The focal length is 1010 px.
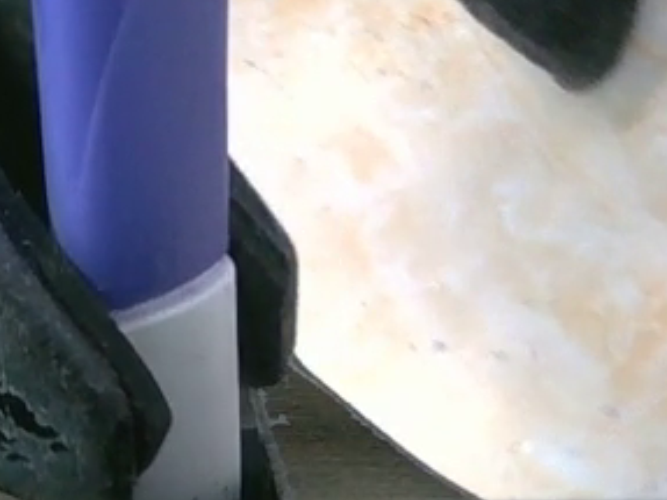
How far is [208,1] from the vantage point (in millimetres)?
67

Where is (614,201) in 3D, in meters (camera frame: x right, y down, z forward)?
(0.078, -0.014, 0.294)

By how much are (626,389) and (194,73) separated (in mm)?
237

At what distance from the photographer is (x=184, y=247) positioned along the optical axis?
0.08 m

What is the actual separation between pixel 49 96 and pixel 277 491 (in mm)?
34

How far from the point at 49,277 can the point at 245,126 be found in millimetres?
282

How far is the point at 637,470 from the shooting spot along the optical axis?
0.28 metres

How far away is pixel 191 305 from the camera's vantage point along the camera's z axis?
0.08 m

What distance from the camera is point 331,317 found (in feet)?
1.05

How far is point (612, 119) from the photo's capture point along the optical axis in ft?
0.98

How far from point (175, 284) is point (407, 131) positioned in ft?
0.82

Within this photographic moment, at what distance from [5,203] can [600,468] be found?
244 millimetres

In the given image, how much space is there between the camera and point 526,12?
0.895ft

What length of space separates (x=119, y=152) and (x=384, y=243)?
0.25 m

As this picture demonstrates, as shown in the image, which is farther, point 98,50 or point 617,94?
point 617,94

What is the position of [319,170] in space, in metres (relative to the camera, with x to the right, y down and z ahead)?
(-0.006, -0.026, 0.330)

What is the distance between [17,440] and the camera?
0.07 m

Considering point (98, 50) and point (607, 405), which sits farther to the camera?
point (607, 405)

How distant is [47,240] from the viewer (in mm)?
68

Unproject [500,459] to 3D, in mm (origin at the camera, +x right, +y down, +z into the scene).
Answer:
(45, 58, 294)
